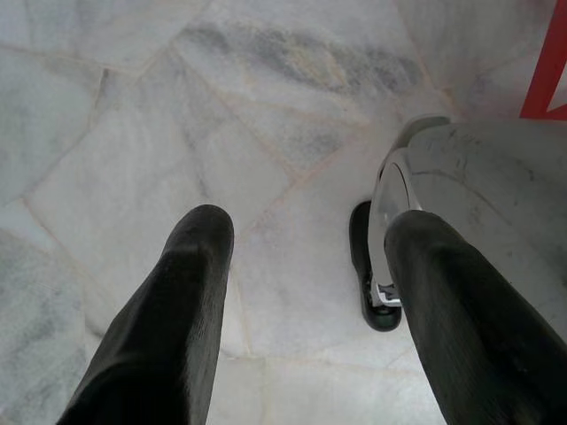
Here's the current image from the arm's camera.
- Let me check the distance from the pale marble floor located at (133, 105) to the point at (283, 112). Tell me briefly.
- About 10.2 inches, straight-line.
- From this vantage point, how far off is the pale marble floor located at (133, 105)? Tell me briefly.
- Roughly 24.3 inches from the viewpoint.
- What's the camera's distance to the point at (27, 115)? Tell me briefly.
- 25.4 inches.
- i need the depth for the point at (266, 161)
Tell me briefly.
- The point at (266, 161) sits about 23.2 inches away.
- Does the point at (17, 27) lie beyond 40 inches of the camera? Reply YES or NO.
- NO
